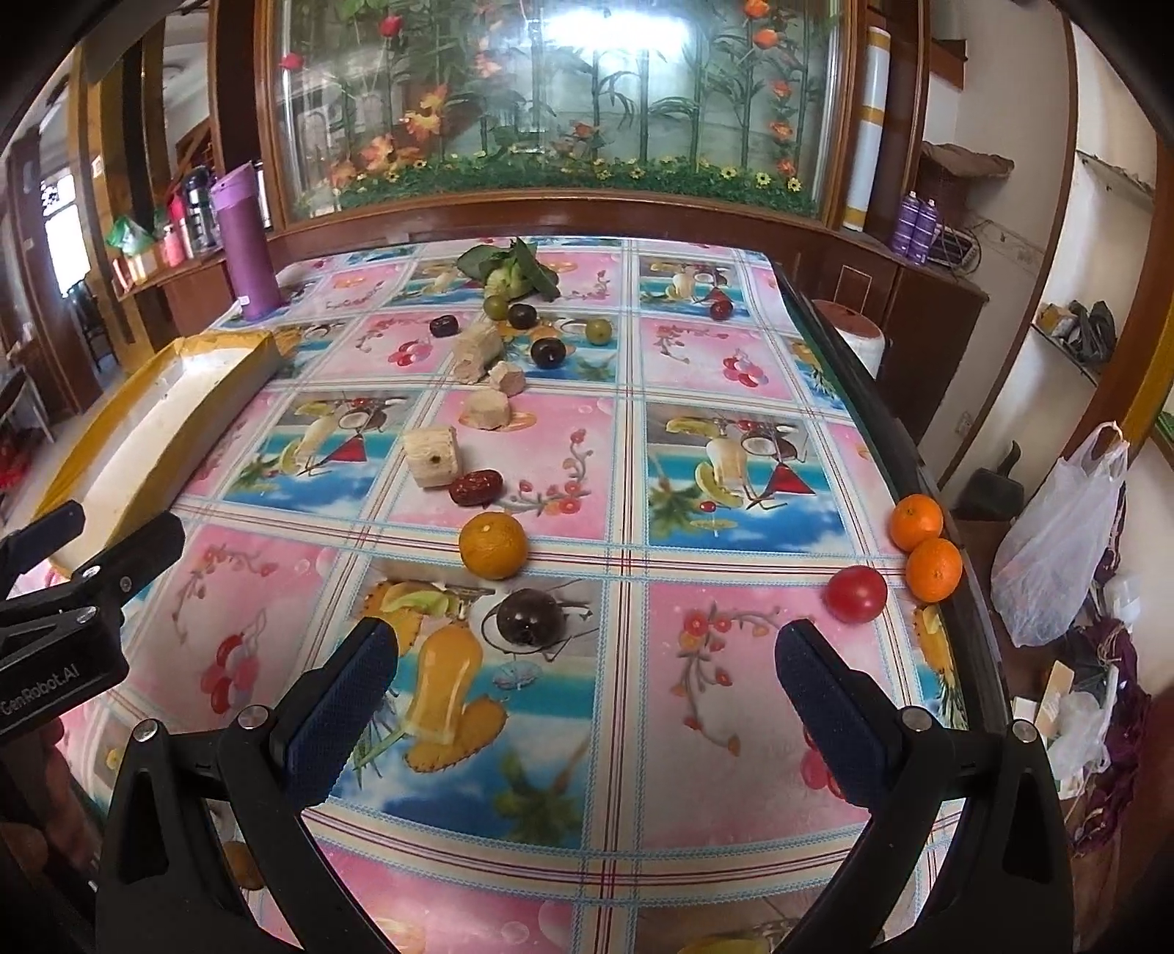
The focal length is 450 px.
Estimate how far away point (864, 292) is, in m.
1.079
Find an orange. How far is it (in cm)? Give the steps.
Location: (493, 543)
Opposite edges: (482, 513), (505, 580)
Size in the image = √((505 − 482)² + (580 − 513)²) = 71 px
Physical size ≈ 3.3 cm
Depth = focal length × physical size / size in the image = 450 × 3.3 / 71 = 20.9 cm
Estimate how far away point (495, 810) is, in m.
0.137
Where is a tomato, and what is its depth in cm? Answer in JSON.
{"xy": [857, 593], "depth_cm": 18.3}
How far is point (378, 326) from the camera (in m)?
0.411
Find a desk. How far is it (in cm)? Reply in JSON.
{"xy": [720, 734], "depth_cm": 16.0}
